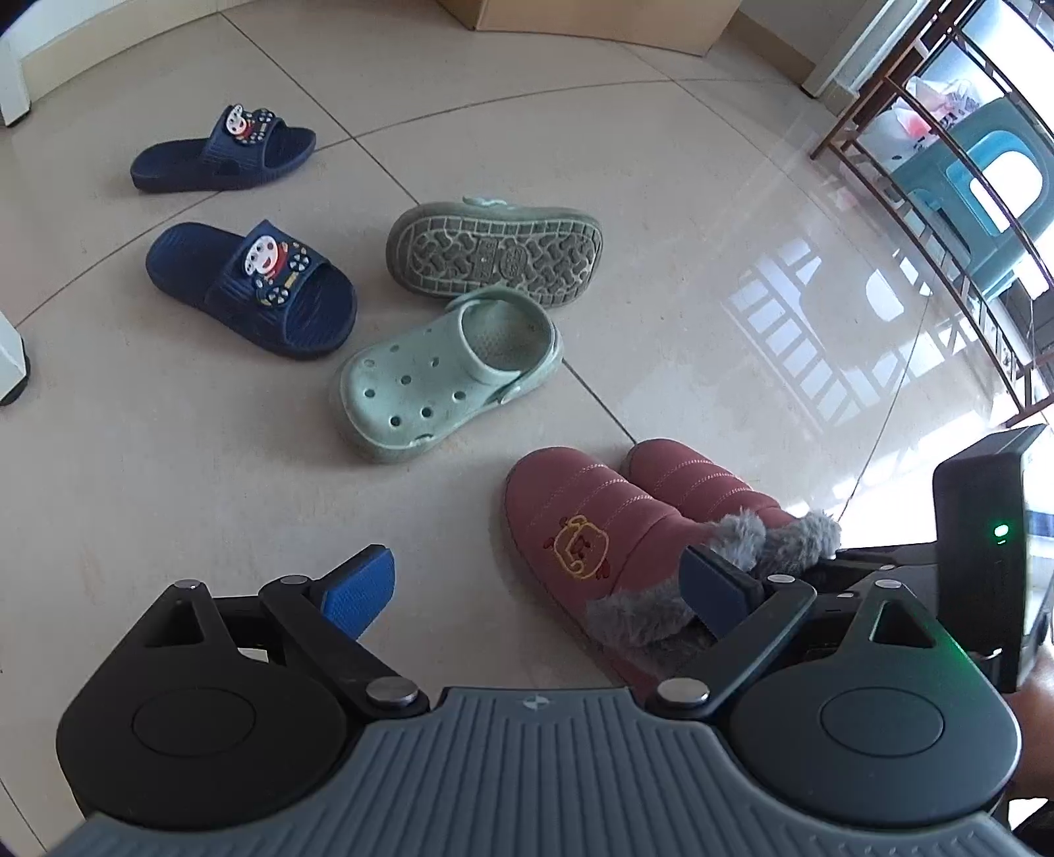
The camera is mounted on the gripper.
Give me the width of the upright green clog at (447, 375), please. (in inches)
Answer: Approximately 2.7 inches.
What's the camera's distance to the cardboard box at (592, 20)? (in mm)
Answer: Approximately 663 millimetres.
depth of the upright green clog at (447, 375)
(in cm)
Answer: Approximately 28.5 centimetres.
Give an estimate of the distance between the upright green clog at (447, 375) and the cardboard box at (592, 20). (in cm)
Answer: Approximately 82.5 centimetres.
